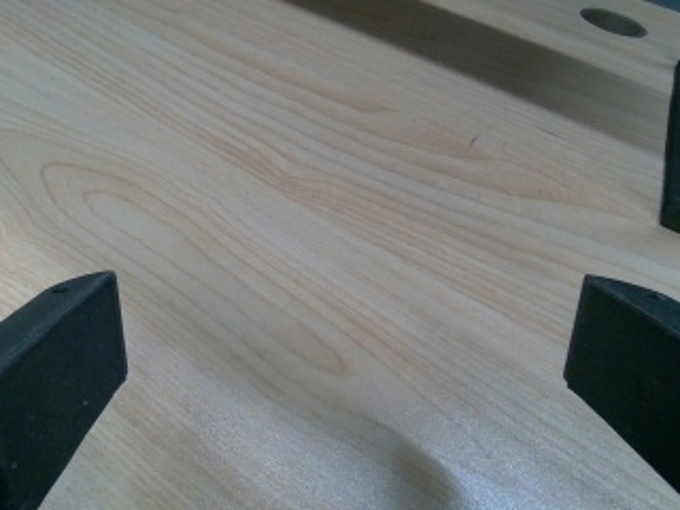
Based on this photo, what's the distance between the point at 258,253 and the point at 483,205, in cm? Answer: 6.0
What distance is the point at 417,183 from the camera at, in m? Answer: 0.121
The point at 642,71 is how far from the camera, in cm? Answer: 19.7
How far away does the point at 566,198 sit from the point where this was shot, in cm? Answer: 12.9
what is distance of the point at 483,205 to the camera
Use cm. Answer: 12.0
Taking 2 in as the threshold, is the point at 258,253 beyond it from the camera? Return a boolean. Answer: true
